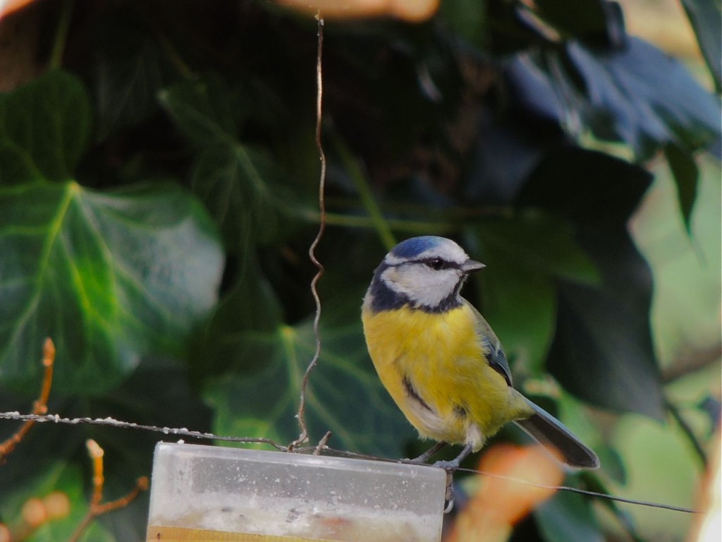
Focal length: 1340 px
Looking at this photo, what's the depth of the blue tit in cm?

42.7

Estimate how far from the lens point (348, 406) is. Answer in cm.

49.8

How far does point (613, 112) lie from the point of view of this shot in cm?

56.5

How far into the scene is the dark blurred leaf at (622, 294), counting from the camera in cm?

58.7

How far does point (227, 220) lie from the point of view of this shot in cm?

53.2

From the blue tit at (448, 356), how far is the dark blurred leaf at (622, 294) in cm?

18.3

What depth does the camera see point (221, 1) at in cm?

60.1

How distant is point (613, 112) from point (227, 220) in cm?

17.0

